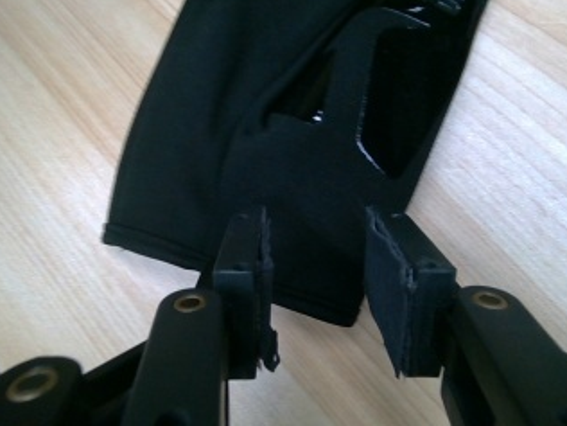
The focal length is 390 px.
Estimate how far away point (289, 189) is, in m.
0.116
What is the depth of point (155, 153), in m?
0.130
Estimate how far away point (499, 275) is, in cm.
12.3
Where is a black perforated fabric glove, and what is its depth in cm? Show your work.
Pixel: (300, 92)
Opposite edges: (156, 69), (422, 164)
Apparent size = √((422 - 156)² + (164 - 69)²) = 282 px
Actual size ≈ 9.6 cm
Distance from the camera = focal length · actual size / apparent size = 390 · 9.6 / 282 = 13.3 cm
